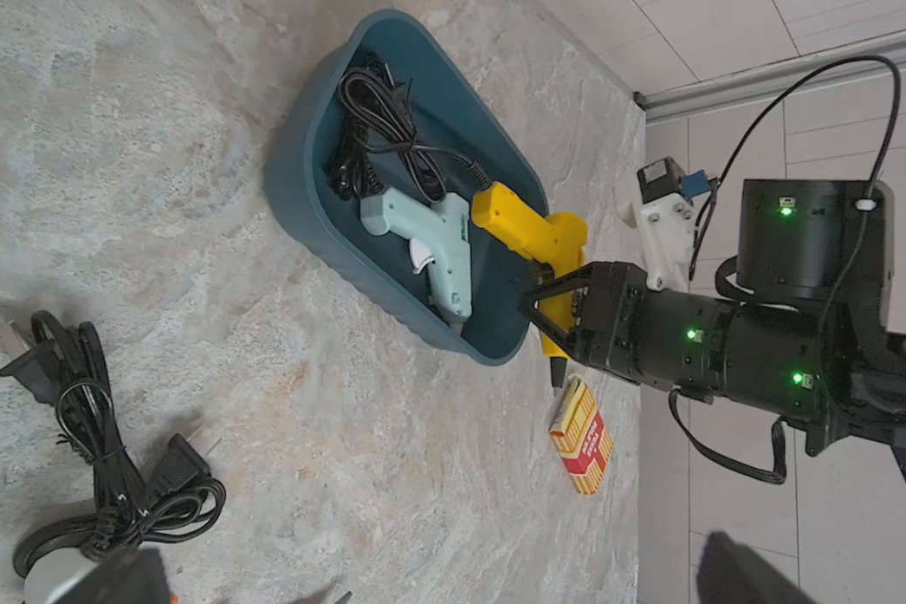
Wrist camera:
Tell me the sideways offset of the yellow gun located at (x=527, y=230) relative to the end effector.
Approximately 72mm right.
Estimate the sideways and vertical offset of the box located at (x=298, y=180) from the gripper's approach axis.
You'd move 82mm left and 40mm down.
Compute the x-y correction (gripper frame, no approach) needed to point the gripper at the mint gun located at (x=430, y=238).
Move the gripper 4mm left and 117mm down.
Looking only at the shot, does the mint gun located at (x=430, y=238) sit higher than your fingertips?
Yes.
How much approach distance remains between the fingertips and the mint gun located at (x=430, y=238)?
Roughly 337mm ahead of the tips.
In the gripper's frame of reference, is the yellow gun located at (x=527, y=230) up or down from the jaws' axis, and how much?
Move 113mm down.
